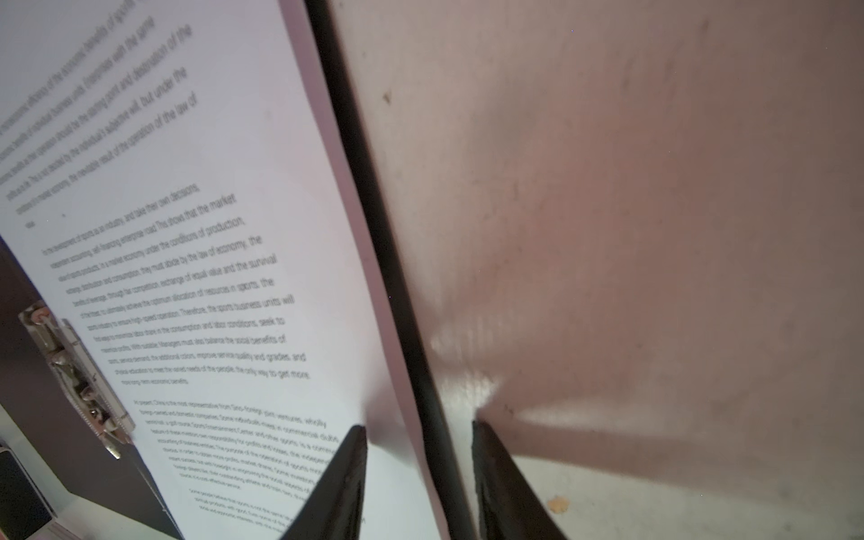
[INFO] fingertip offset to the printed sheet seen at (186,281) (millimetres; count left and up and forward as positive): (+81, +35, +35)
